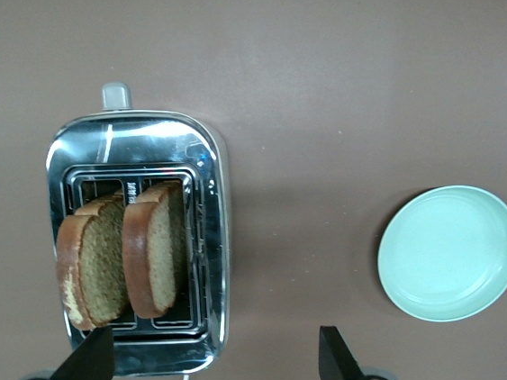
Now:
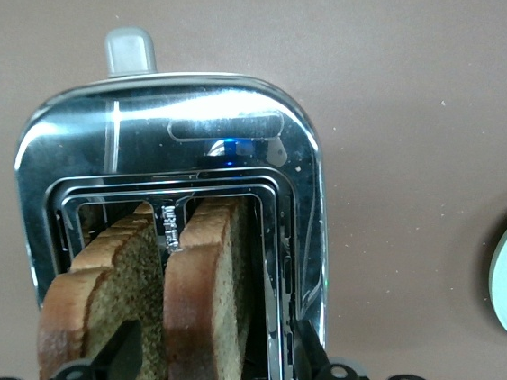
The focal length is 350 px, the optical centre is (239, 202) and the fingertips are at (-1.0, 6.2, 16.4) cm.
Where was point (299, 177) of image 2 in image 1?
[203, 168]
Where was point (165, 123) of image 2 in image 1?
[130, 137]
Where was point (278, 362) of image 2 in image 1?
[195, 282]
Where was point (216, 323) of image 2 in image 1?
[151, 240]
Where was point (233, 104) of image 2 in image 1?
[166, 128]
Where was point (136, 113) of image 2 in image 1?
[115, 131]
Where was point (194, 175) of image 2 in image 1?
[146, 166]
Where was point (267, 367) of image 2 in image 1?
[189, 286]
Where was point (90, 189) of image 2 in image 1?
[88, 172]
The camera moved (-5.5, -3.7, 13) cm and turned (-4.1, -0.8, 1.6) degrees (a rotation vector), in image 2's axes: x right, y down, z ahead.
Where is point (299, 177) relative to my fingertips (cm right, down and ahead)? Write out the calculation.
Same point in image 1: (203, 168)
Lens distortion: small
With the camera's turn undone = (203, 168) rotated by (4.1, 0.8, -1.6) degrees = (206, 144)
Shift in x = 206 - 299 = -93 px
Pixels from centre = 206 - 239 = -33 px
Depth = (focal length × move right - pixels from centre × move ahead) / shift = (350 × (-5.5) - (-33) × 13) / (-93) = (-1925 - (-429)) / (-93) = -1496 / (-93) = 16.1 cm
Right of the camera = (x - centre x) × depth / focal length = (299 - 239) × 16.1 / 350 = 2.8 cm
Down from the camera = (y - centre y) × depth / focal length = (177 - 202) × 16.1 / 350 = -1.2 cm
Offset = (right, down, depth) - fingertips = (2.8, -1.2, 16.1) - (-1.0, 6.2, 16.4) = (3.8, -7.4, -0.3) cm
Would closing now pinch that exact spot? no
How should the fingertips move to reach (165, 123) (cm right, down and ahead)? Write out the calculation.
Same point in image 1: (130, 137)
Lens distortion: small
With the camera's turn undone = (130, 137) rotated by (4.1, 0.8, -1.6) degrees = (132, 114)
Shift in x = 132 - 165 = -33 px
Pixels from centre = 132 - 239 = -107 px
Depth = (focal length × move right - pixels from centre × move ahead) / shift = (350 × (-5.5) - (-107) × 13) / (-33) = (-1925 - (-1391)) / (-33) = -534 / (-33) = 16.2 cm
Right of the camera = (x - centre x) × depth / focal length = (165 - 239) × 16.2 / 350 = -3.4 cm
Down from the camera = (y - centre y) × depth / focal length = (123 - 202) × 16.2 / 350 = -3.7 cm
Offset = (right, down, depth) - fingertips = (-3.4, -3.7, 16.2) - (-1.0, 6.2, 16.4) = (-2.4, -9.9, -0.2) cm
Would closing now pinch that exact spot? no
